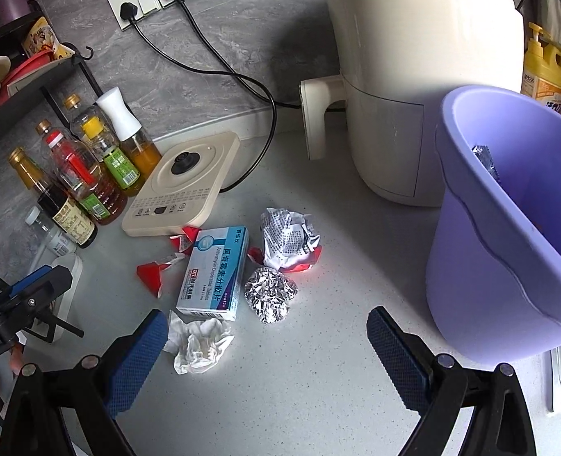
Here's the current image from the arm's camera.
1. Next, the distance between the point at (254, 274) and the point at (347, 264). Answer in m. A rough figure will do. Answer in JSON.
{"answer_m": 0.10}
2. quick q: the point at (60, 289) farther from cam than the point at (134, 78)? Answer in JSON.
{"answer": false}
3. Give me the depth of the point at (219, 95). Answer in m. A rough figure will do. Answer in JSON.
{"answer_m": 0.40}
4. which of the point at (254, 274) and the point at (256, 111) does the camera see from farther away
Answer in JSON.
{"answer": "point at (256, 111)"}
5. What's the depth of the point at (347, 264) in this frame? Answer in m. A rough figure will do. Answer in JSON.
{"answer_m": 0.25}
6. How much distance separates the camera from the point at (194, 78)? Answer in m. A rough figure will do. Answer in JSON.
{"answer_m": 0.37}
